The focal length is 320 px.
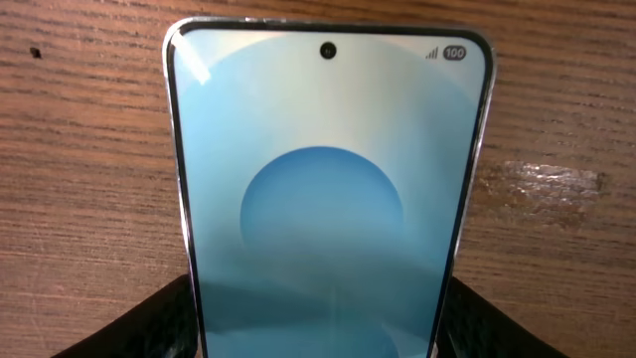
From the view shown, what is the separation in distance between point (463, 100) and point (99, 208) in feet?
0.321

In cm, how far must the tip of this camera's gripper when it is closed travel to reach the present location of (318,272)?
1.4

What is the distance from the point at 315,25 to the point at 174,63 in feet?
0.102

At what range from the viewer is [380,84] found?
0.226ft

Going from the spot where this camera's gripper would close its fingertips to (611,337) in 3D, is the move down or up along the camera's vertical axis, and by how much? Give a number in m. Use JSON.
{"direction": "down", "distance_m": 0.018}

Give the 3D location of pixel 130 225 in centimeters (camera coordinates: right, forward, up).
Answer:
(-5.3, 9.1, -1.3)

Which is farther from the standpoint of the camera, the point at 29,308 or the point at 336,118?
the point at 29,308

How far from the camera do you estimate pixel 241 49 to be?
66mm

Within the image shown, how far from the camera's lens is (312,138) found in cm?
7.3

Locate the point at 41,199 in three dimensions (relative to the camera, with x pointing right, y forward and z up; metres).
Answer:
(-0.077, 0.088, -0.005)

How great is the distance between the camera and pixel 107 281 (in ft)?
0.320

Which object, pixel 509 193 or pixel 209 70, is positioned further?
pixel 509 193

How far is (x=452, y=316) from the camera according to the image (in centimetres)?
8.1

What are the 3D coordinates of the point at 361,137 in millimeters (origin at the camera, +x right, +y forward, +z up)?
(10, 73, 10)

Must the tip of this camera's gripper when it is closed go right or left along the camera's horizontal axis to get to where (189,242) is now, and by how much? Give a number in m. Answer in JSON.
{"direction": "left", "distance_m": 0.032}

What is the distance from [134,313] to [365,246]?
54 millimetres

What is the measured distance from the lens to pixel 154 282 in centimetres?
9.7

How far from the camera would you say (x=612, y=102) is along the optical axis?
7.9 cm

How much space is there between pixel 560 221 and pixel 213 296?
9.9 centimetres

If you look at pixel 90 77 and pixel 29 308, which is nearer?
pixel 90 77

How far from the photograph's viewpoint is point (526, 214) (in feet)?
0.294

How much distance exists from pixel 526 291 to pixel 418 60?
80mm

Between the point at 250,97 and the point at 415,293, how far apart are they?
6.6cm

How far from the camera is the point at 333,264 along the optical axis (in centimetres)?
8.4

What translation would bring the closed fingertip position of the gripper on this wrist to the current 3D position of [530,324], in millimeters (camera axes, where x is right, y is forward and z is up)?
(70, 8, -13)
